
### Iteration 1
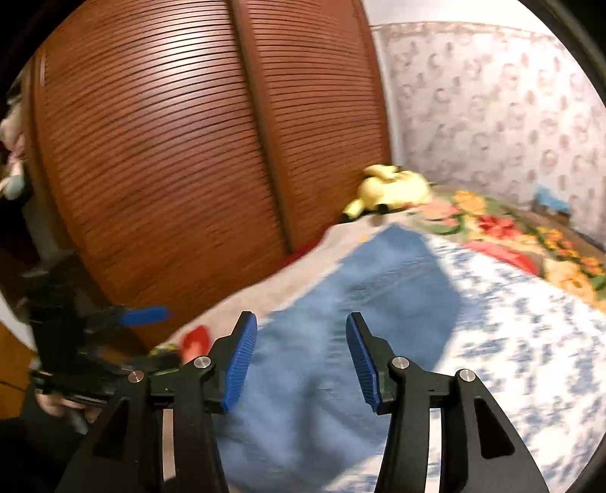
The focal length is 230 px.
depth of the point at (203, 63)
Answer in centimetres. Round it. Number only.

49

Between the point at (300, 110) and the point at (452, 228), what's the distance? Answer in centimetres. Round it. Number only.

77

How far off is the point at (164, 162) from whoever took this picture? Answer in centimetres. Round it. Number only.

56


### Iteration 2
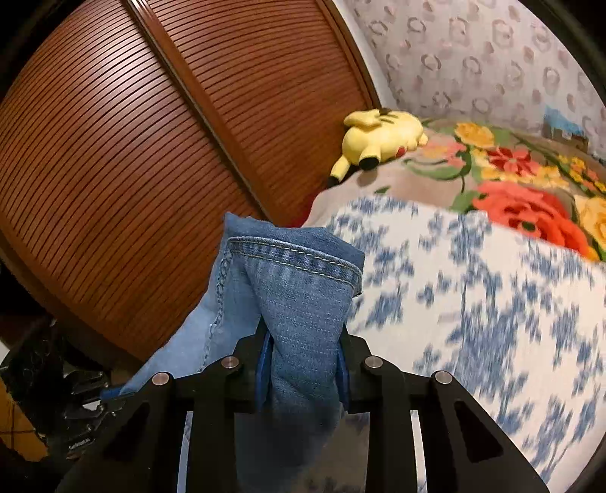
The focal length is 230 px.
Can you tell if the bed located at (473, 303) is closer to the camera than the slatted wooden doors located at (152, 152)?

yes

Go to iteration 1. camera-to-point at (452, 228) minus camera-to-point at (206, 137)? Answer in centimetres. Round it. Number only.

27

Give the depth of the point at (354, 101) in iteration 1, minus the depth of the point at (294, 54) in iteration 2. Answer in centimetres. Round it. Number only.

28

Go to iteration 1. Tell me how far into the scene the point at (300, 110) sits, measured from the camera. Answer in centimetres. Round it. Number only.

74

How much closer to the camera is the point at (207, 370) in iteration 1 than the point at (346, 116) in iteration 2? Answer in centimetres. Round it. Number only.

75

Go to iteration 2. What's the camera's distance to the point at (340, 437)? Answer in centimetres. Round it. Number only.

16

